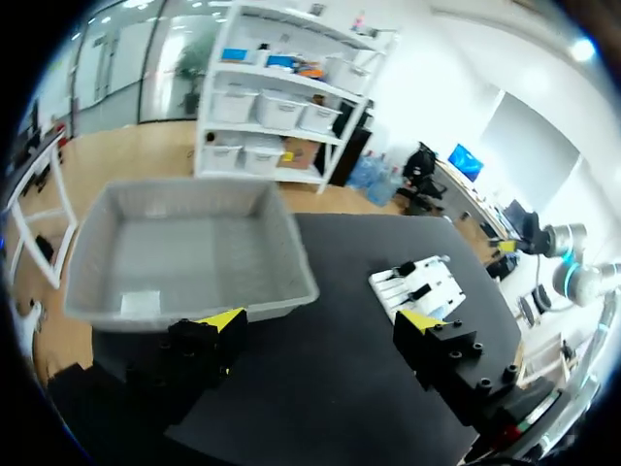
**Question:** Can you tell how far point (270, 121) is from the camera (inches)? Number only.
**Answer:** 47.4

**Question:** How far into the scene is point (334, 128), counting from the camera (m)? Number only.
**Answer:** 1.696

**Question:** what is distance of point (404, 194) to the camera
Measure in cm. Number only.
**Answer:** 251.4

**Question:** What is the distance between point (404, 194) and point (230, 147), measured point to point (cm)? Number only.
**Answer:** 215.6

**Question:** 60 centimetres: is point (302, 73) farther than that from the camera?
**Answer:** yes

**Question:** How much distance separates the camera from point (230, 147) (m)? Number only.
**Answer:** 1.265

